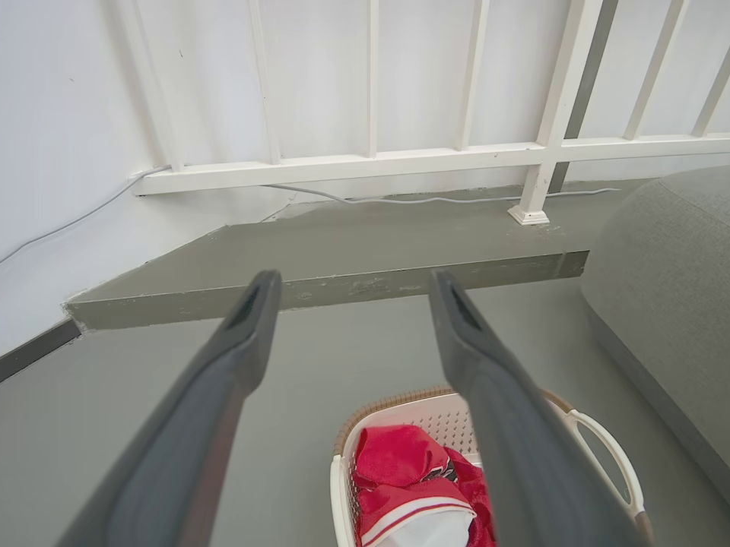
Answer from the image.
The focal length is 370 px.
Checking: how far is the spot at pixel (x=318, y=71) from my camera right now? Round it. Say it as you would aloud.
eighty-six centimetres
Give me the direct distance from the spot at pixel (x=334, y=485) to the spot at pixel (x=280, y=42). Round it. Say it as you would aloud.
eighty-seven centimetres
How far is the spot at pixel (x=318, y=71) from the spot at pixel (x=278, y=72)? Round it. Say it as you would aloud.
ten centimetres
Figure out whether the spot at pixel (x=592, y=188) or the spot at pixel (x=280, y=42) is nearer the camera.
the spot at pixel (x=280, y=42)
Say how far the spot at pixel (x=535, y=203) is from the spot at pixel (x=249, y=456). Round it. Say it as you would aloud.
eighty centimetres
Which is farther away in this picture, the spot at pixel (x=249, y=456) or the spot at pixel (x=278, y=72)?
the spot at pixel (x=278, y=72)
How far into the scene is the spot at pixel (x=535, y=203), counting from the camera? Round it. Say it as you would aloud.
ninety centimetres
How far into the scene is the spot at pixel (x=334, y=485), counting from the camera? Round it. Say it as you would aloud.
thirty-seven centimetres
